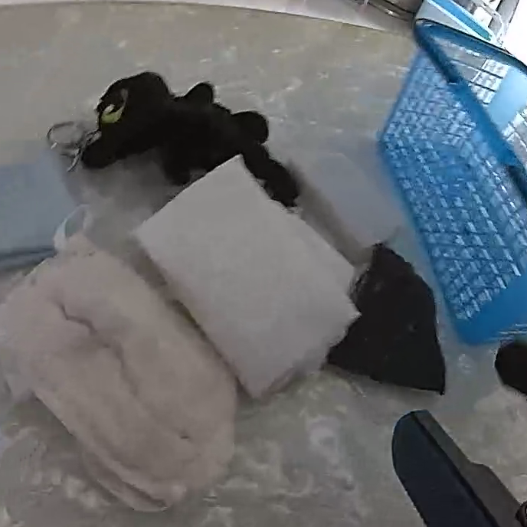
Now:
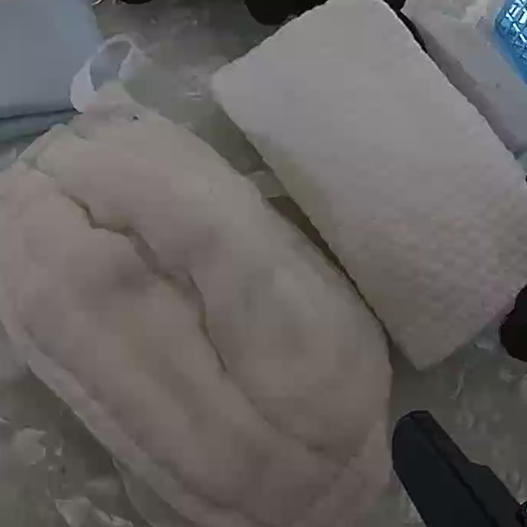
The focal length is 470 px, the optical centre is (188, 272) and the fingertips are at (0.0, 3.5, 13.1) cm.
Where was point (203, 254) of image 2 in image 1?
[123, 332]
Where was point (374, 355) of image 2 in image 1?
[225, 386]
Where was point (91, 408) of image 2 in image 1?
[65, 414]
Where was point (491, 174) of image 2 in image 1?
[303, 282]
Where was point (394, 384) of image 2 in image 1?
[239, 402]
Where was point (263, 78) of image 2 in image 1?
[165, 228]
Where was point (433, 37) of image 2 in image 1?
[303, 173]
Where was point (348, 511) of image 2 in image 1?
[205, 472]
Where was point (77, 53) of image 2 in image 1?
[57, 211]
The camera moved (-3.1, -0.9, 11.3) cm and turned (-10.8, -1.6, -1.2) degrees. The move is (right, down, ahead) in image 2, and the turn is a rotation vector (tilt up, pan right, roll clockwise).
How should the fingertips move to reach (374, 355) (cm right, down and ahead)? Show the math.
Match in image 1: (225, 386)
Lens distortion: too large to triangulate
Depth by eye ≈ 12.7 cm
Right of the camera ≈ 5.4 cm
Down from the camera ≈ 2.4 cm
Offset = (right, down, depth) - fingertips = (5.4, 2.4, 12.7) - (0.0, 3.5, 13.1) = (5.4, -1.1, -0.4) cm
Is that point where the fingertips would close? no
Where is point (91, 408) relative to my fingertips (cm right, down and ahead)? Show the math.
Match in image 1: (65, 414)
Lens distortion: too large to triangulate
Depth by eye ≈ 11.6 cm
Right of the camera ≈ -2.5 cm
Down from the camera ≈ 3.5 cm
Offset = (right, down, depth) - fingertips = (-2.5, 3.5, 11.6) - (0.0, 3.5, 13.1) = (-2.5, 0.0, -1.5) cm
Is that point where the fingertips would close? maybe
